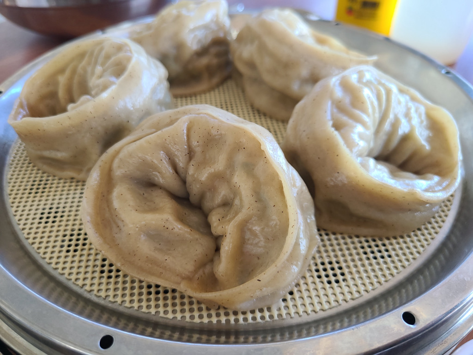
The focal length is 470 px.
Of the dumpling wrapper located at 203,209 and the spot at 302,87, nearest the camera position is the dumpling wrapper located at 203,209.
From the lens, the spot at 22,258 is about 19 centimetres away.
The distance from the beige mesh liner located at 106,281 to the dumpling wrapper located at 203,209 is 5 centimetres.
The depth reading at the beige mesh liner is 18 centimetres.
